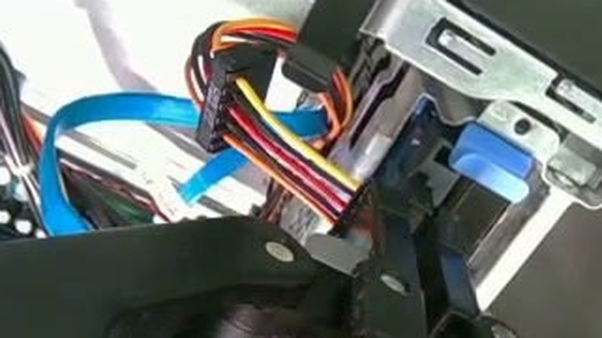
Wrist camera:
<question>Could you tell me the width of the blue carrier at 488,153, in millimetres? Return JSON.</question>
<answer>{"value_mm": 10}</answer>
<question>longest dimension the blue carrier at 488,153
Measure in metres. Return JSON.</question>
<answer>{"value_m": 0.017}</answer>
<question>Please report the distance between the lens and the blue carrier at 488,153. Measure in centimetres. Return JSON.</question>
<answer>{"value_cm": 15.0}</answer>
